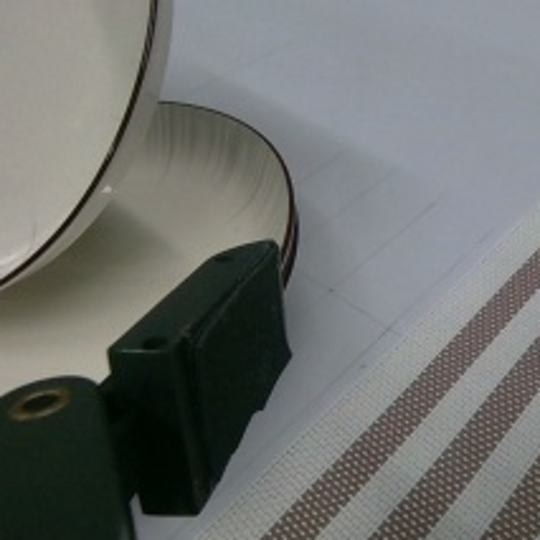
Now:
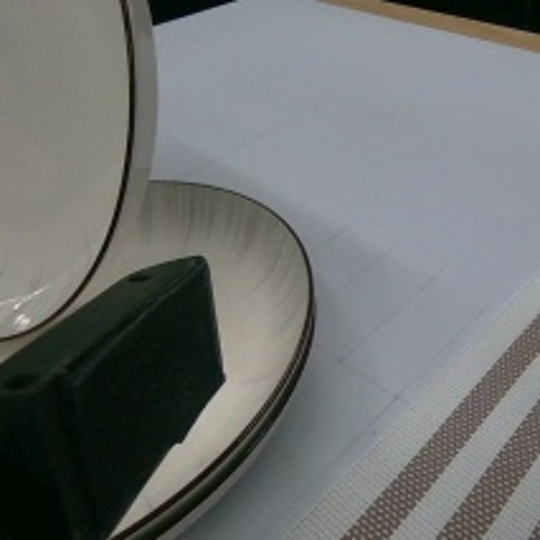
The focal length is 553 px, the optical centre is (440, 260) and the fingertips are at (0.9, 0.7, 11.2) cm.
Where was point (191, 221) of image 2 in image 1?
[175, 143]
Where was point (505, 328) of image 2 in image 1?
[505, 260]
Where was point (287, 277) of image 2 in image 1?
[270, 200]
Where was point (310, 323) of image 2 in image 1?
[290, 247]
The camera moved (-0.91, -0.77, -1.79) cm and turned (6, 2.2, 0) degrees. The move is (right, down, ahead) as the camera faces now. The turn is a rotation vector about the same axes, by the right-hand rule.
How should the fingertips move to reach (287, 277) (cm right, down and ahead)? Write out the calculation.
Same point in image 1: (270, 200)
Lens distortion: small
Without the rotation = (270, 200) rotated by (-6, -2.2, 0) degrees = (248, 258)
Disparity in x = 248 - 287 = -39 px
Pixels from centre = 248 - 440 = -192 px
Depth = (focal length × move right - pixels from centre × move ahead) / disparity = (553 × (-0.91) - (-192) × (-1.79)) / (-39) = (-503.23 - 343.68) / (-39) = -846.91 / (-39) = 21.7 cm
Right of the camera = (x - centre x) × depth / focal length = (287 - 440) × 21.7 / 553 = -6.0 cm
Down from the camera = (y - centre y) × depth / focal length = (277 - 260) × 21.7 / 553 = 0.7 cm
From the fingertips = (right, down, depth) - fingertips = (-6.0, 0.7, 21.7) - (0.9, 0.7, 11.2) = (-6.9, 0.0, 10.5) cm
Would the fingertips close on that exact spot? no
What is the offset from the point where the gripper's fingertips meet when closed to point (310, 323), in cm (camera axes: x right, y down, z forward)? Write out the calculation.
Same point in image 1: (290, 247)
Lens distortion: small
Without the rotation = (290, 247) rotated by (-6, -2.2, 0) degrees = (266, 305)
Disparity in x = 266 - 310 = -44 px
Pixels from centre = 266 - 440 = -174 px
Depth = (focal length × move right - pixels from centre × move ahead) / disparity = (553 × (-0.91) - (-174) × (-1.79)) / (-44) = (-503.23 - 311.46) / (-44) = -814.69 / (-44) = 18.5 cm
Right of the camera = (x - centre x) × depth / focal length = (310 - 440) × 18.5 / 553 = -4.3 cm
Down from the camera = (y - centre y) × depth / focal length = (323 - 260) × 18.5 / 553 = 2.1 cm
From the fingertips = (right, down, depth) - fingertips = (-4.3, 2.1, 18.5) - (0.9, 0.7, 11.2) = (-5.2, 1.4, 7.3) cm
Would the fingertips close on that exact spot? no
